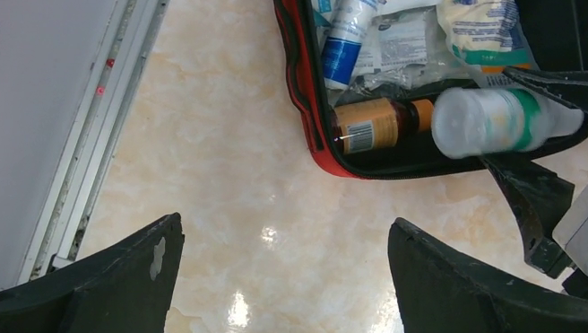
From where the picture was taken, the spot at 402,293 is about 13.0 cm away.
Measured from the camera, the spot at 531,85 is 25.3 cm away.
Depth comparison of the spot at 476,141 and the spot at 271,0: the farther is the spot at 271,0.
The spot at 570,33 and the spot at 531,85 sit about 11.8 cm from each other.
